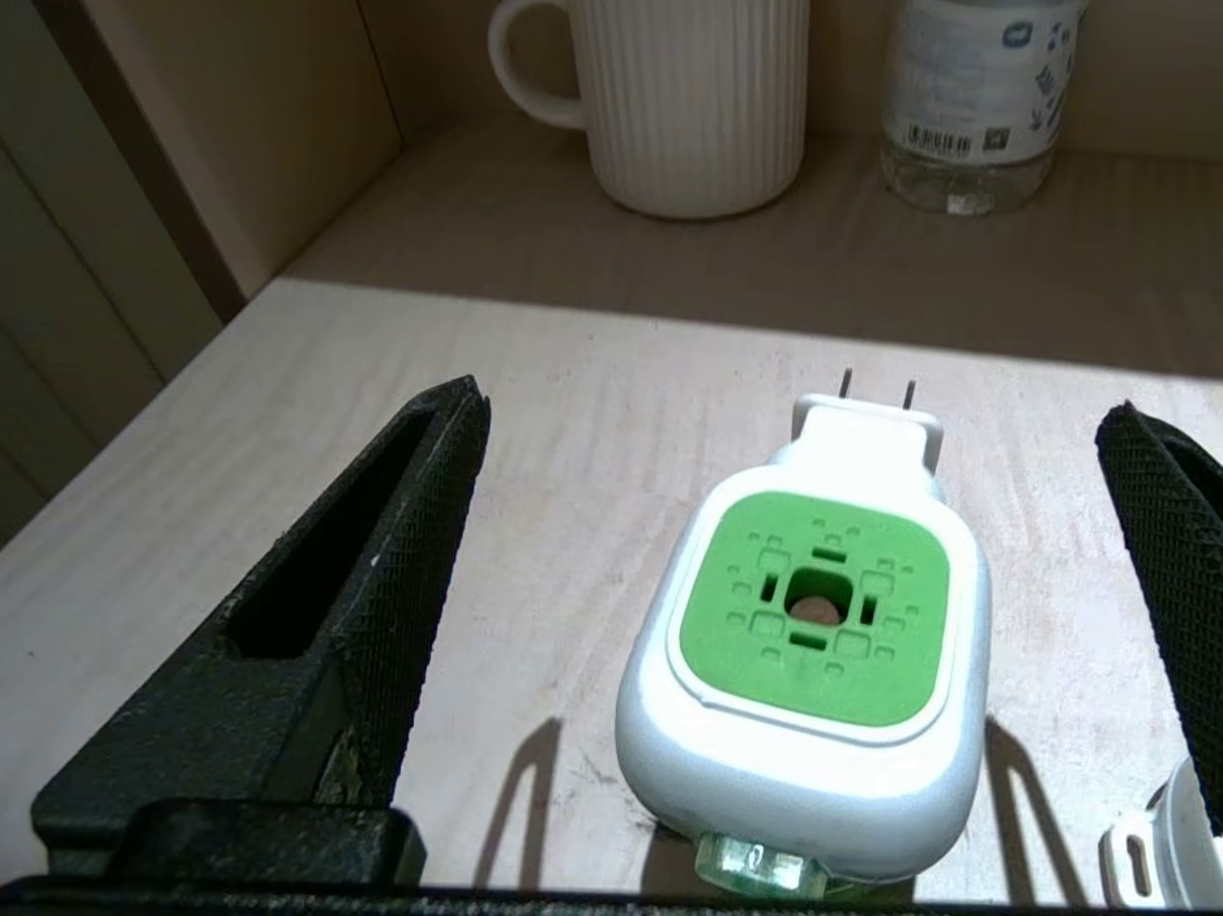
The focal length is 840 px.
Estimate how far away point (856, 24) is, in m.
0.35
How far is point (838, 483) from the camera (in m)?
0.13
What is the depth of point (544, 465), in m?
0.25
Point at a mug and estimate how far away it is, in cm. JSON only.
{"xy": [689, 43], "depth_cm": 29.0}
